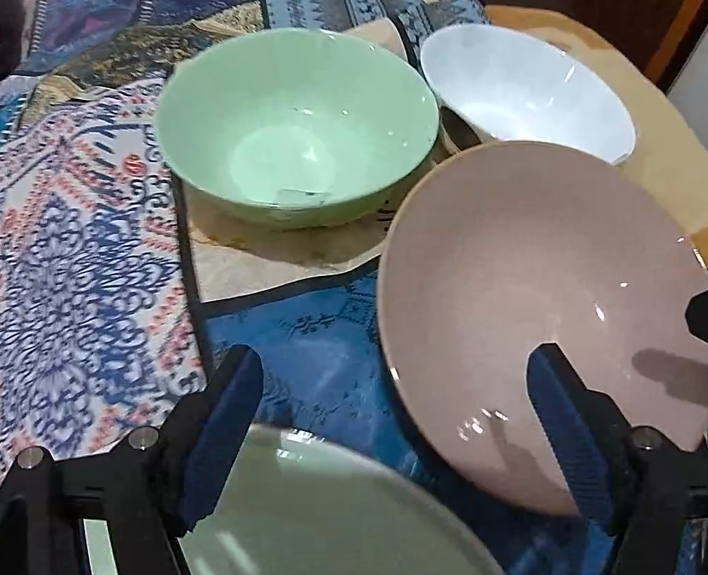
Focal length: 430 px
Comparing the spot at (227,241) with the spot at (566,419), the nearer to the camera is the spot at (566,419).
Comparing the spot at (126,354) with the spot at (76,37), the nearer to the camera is the spot at (126,354).
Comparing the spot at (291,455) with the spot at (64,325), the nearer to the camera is the spot at (291,455).
